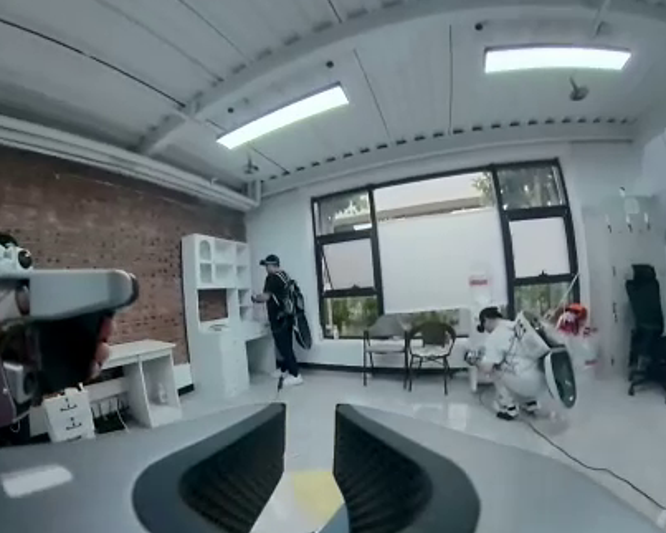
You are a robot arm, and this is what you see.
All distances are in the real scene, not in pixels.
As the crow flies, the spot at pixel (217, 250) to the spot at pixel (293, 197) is 1.37 m.
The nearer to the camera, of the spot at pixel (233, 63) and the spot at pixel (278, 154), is the spot at pixel (233, 63).
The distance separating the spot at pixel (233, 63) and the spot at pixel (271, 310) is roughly 2.52 m.
